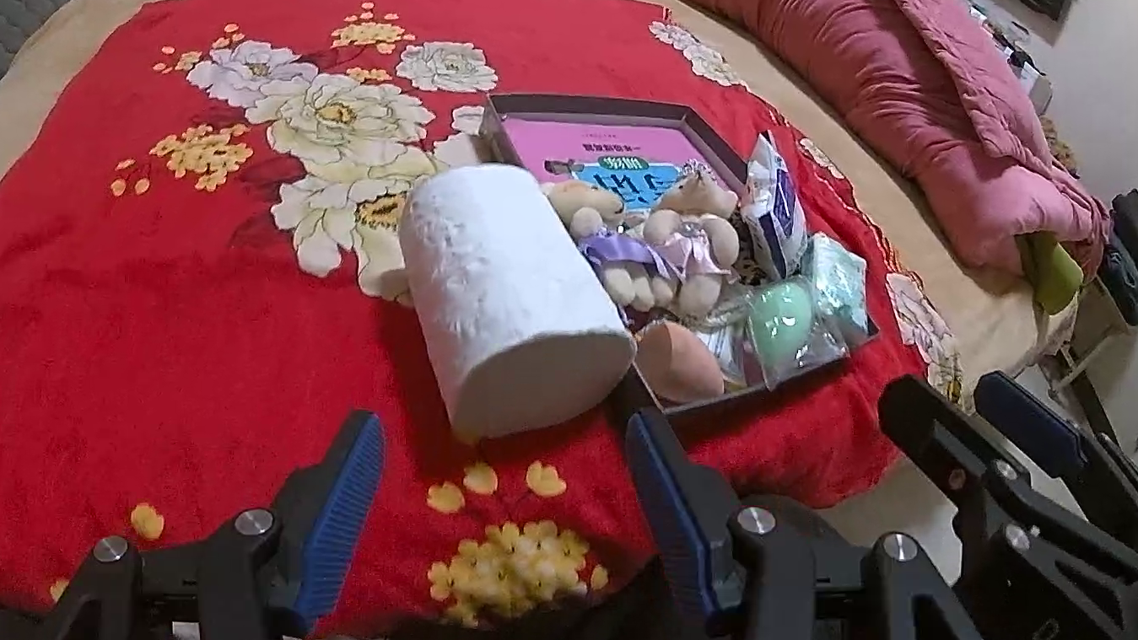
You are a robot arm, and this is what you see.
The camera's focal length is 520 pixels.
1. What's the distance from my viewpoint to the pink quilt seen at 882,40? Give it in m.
Roughly 0.598 m.
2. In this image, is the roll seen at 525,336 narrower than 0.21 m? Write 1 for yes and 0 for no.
1
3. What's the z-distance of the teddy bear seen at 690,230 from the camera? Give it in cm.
Roughly 30.8 cm.
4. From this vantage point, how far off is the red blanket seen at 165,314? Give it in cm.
Roughly 25.8 cm.
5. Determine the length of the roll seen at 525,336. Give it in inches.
Roughly 5.7 in.
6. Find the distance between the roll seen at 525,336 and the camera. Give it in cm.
Roughly 20.6 cm.
